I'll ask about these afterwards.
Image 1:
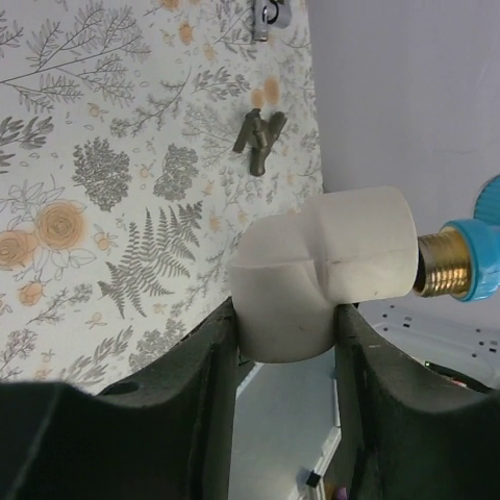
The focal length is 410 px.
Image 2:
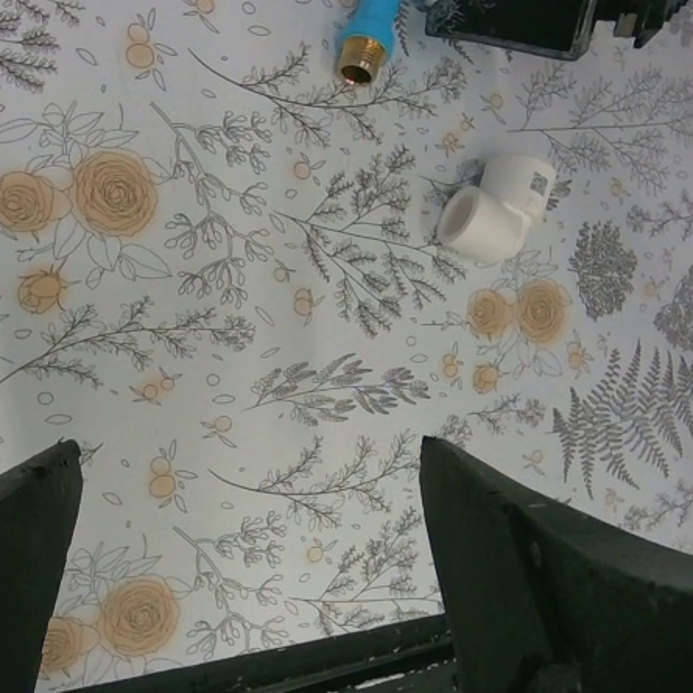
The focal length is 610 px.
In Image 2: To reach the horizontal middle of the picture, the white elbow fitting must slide left.
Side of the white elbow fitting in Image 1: right.
